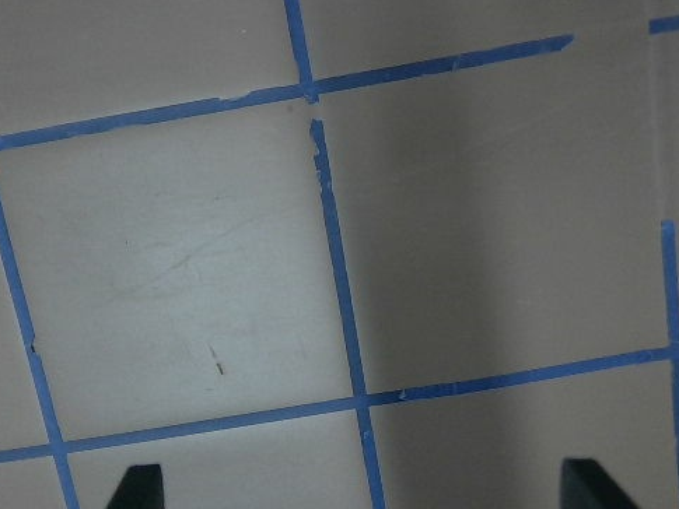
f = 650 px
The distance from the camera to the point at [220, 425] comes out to 50.4 centimetres.
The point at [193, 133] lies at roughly 45.5 centimetres from the camera.
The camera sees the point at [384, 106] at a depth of 45.7 centimetres.
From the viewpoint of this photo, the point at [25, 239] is 46.6 centimetres away.
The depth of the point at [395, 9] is 44.3 centimetres.
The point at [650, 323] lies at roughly 50.0 centimetres from the camera.
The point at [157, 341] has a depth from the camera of 48.8 centimetres.
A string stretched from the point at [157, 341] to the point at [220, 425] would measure 8.3 centimetres.
